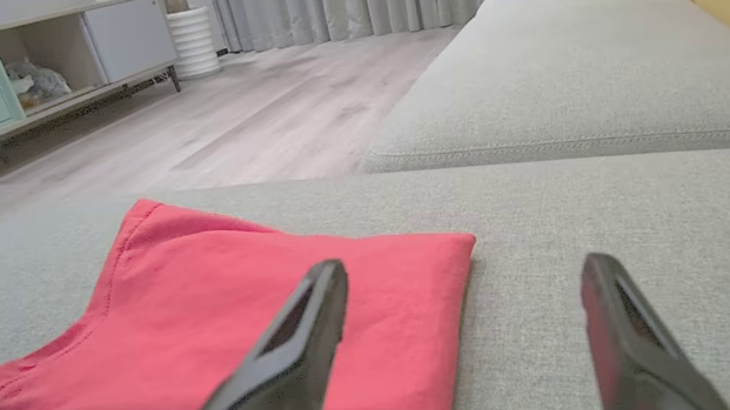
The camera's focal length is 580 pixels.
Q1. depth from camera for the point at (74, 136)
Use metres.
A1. Around 2.720 m

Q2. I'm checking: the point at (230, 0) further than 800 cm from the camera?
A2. Nope

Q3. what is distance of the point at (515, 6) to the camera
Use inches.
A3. Around 54.5 in

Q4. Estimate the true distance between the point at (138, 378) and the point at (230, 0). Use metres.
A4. Around 4.119 m

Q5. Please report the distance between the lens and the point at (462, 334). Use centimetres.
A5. Around 26.8 cm

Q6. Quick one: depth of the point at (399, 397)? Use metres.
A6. Around 0.221 m

